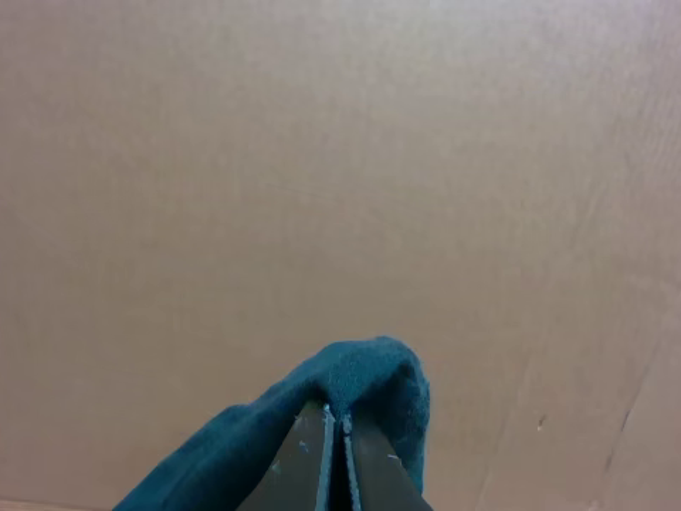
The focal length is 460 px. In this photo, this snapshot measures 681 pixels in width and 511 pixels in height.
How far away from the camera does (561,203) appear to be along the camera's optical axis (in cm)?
44.4

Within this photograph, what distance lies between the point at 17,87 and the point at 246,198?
22.3 cm

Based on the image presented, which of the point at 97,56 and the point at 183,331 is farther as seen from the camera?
the point at 183,331

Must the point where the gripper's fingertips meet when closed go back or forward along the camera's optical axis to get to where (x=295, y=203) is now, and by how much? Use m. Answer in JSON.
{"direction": "forward", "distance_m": 0.348}

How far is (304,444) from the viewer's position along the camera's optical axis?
7.0 cm

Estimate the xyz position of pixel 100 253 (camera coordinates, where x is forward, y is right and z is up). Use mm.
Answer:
(461, -242, 2)

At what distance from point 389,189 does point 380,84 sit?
0.10m

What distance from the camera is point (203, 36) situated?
394 millimetres

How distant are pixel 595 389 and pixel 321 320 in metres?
0.32

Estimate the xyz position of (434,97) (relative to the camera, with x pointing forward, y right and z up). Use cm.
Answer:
(41.1, 8.4, 14.1)

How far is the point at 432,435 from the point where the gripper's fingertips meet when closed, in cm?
48.6

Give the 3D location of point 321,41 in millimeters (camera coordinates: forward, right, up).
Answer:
(396, -17, 184)

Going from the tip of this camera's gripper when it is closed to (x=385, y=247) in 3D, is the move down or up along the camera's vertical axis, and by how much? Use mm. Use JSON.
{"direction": "up", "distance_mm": 41}

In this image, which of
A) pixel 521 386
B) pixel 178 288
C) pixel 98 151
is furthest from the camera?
pixel 521 386

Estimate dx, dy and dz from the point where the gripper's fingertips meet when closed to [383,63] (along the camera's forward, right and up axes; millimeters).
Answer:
(306, 39, 202)

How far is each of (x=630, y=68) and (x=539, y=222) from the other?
0.15 metres

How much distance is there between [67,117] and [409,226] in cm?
33.3

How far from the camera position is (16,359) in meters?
0.50

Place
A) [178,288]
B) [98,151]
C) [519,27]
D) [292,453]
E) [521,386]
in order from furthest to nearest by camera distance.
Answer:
[521,386], [178,288], [98,151], [519,27], [292,453]

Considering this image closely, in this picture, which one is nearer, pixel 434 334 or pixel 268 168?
pixel 268 168

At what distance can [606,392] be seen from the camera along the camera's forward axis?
518mm

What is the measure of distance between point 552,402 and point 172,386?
0.43m

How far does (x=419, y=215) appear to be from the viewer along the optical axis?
1.467 feet

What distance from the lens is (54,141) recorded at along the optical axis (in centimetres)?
42.4

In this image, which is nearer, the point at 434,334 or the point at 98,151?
the point at 98,151

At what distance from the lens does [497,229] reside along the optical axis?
452mm

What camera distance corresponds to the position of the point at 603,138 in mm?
423
